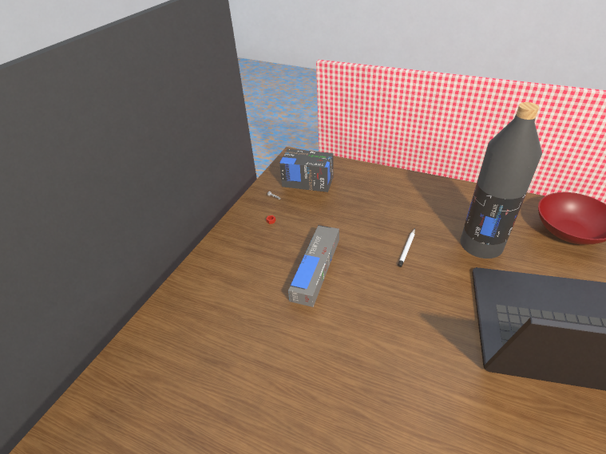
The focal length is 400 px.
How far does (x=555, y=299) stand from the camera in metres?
0.715

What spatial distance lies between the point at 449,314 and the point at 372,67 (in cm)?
81.9

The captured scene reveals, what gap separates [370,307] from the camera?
740mm

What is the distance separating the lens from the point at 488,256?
2.659 feet

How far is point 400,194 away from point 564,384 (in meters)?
0.528

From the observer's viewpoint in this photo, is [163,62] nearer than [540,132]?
Yes

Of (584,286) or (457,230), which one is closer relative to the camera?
(584,286)

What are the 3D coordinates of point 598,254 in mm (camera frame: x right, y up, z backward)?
(606, -56, -807)

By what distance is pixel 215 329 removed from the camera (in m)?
0.724

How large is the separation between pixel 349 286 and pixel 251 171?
66.1cm

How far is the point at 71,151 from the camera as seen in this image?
70.5 centimetres

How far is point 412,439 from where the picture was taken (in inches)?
22.22

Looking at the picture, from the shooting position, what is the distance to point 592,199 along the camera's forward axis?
0.868 metres

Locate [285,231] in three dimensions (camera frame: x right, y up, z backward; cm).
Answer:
(-4.0, -1.1, -91.1)

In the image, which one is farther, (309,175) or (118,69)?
(309,175)

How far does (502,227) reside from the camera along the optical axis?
2.482 ft

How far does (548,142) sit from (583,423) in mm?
831
